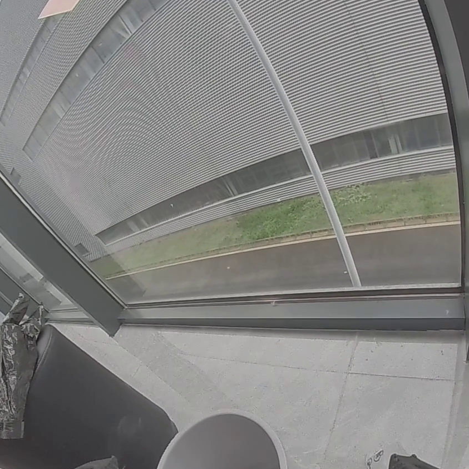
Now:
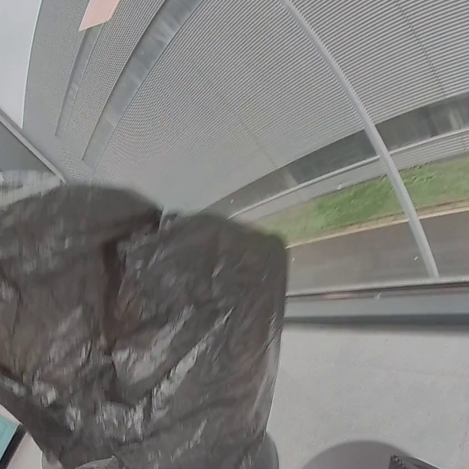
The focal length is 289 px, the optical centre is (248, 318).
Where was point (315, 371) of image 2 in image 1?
[216, 367]
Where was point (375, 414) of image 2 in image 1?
[262, 403]
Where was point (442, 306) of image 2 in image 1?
[324, 312]
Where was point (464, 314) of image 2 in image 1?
[341, 319]
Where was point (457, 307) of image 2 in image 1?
[335, 313]
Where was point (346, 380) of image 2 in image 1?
[241, 374]
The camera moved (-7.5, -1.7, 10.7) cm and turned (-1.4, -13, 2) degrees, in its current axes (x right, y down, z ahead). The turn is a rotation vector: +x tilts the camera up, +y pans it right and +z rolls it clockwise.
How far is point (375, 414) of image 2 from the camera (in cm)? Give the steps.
Match in image 1: (262, 403)
Lens distortion: too large to triangulate
Depth by eye ≈ 58.8 cm
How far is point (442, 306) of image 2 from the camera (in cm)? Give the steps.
Match in image 1: (324, 312)
Lens distortion: too large to triangulate
Depth by eye ≈ 57.9 cm
